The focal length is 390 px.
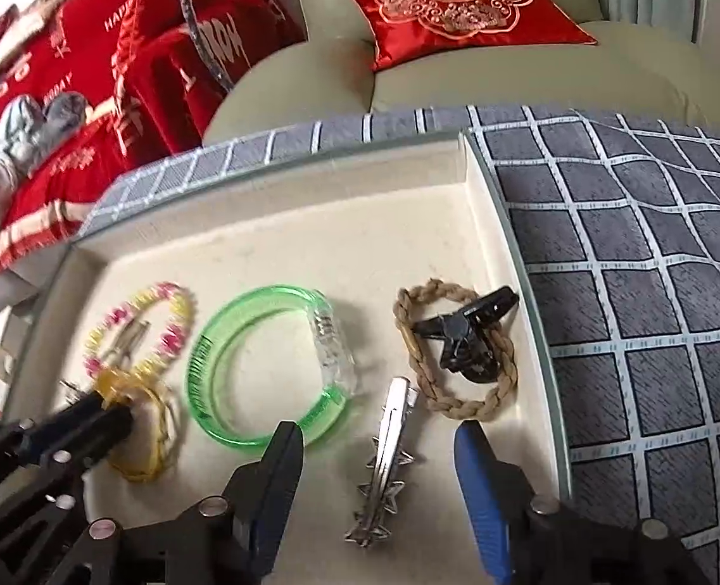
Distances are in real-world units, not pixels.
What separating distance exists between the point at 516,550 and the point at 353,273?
14.6 cm

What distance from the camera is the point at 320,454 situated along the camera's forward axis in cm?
14.0

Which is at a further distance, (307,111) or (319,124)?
(307,111)

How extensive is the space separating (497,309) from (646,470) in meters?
0.087

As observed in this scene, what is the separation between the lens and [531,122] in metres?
0.236

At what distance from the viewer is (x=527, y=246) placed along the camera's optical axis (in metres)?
0.177

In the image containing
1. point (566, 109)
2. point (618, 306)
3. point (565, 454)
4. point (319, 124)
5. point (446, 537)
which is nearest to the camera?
point (565, 454)

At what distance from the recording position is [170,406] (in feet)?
0.551

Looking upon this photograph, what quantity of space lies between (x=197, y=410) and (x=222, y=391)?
17 millimetres

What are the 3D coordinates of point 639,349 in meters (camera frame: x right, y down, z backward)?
(0.118, 0.021, -0.133)

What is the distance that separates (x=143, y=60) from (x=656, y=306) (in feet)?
2.750

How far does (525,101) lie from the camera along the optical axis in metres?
0.438

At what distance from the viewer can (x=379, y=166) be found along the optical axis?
206mm

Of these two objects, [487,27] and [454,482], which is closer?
[454,482]

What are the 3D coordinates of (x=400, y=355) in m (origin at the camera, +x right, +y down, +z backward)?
(0.016, 0.026, -0.157)

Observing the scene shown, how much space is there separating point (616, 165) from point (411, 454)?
0.693ft

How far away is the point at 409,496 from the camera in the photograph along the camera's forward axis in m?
0.123

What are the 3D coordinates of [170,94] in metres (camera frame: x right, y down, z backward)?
(-0.367, -0.394, -0.623)

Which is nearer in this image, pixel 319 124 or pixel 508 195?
pixel 508 195

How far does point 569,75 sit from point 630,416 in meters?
0.539

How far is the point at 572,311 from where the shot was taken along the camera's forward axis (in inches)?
5.97

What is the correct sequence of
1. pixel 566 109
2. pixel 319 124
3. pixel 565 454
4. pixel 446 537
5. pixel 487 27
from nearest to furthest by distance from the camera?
pixel 565 454 → pixel 446 537 → pixel 566 109 → pixel 319 124 → pixel 487 27

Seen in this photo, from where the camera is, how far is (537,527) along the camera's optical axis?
0.208 feet
